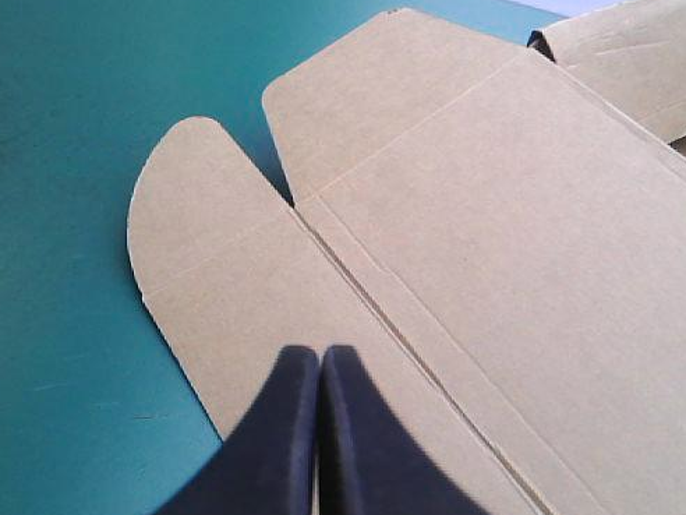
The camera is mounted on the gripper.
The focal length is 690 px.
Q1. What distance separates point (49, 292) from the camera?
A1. 363 millimeters

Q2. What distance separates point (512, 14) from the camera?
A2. 647 millimeters

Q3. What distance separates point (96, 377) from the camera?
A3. 336 millimeters

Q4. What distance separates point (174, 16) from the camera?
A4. 533 millimeters

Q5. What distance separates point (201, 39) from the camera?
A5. 522 millimeters

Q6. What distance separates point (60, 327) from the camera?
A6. 350 millimeters

